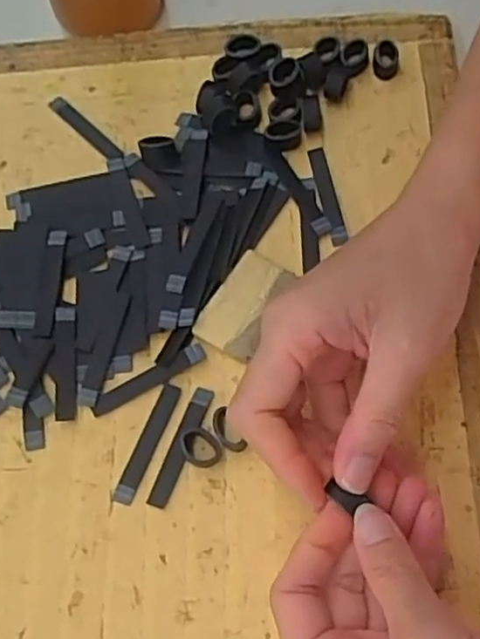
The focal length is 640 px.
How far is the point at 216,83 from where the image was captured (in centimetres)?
38.5

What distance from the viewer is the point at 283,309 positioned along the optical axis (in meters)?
0.25

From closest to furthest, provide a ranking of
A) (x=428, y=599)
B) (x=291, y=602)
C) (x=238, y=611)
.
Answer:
(x=428, y=599) < (x=291, y=602) < (x=238, y=611)

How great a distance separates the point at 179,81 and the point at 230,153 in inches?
2.52

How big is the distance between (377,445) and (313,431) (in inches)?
1.59

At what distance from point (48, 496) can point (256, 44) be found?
0.875 feet

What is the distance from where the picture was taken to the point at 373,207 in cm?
35.1

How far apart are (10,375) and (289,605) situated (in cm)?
18.4

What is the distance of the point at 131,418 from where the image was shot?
31.6 centimetres

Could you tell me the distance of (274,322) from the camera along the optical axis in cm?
24.5

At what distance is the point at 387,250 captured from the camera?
0.25 meters

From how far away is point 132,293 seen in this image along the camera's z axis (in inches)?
13.46

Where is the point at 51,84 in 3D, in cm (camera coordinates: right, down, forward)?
(-10.6, -13.2, 41.8)

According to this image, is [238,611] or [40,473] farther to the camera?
[40,473]

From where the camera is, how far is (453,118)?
0.29 meters

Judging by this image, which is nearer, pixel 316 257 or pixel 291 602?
pixel 291 602

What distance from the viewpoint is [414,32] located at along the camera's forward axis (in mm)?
401

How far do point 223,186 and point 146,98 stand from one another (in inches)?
3.05

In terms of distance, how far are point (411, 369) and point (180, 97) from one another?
23.6 centimetres

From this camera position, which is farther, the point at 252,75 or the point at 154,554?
the point at 252,75

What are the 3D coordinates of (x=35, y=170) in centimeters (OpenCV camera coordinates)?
(-10.9, -7.8, 39.0)

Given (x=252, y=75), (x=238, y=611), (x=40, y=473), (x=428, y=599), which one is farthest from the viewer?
(x=252, y=75)

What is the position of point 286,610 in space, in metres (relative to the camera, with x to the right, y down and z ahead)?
(0.017, 0.109, 0.227)
